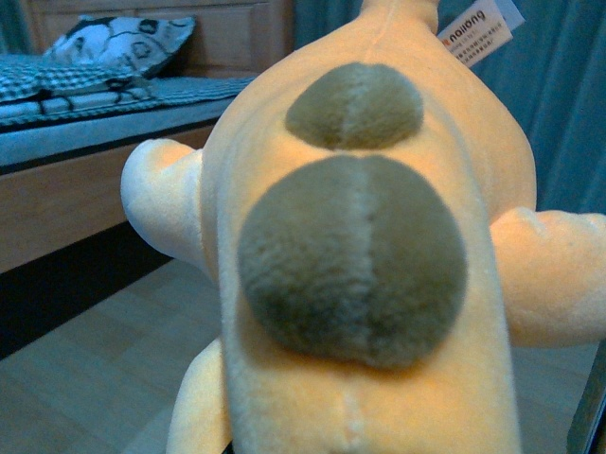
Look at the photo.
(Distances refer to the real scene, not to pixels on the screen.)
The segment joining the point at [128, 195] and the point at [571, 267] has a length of 5.6 inches.
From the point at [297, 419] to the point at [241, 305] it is 0.9 inches.
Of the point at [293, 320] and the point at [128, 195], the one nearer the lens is the point at [293, 320].
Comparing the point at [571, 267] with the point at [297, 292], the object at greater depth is the point at [571, 267].
